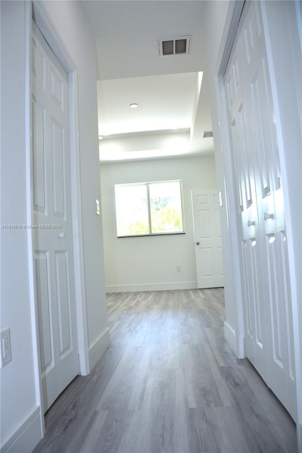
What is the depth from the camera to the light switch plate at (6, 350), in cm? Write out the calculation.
Edges: (5, 328), (5, 365)
Real span parallel to the image plane ≈ 12.7 cm
Span in the image = 365 - 328 = 37 px
Focal length ≈ 330 px
Depth = focal length * real span / span in the image = 330 * 12.7 / 37 = 113.3 cm
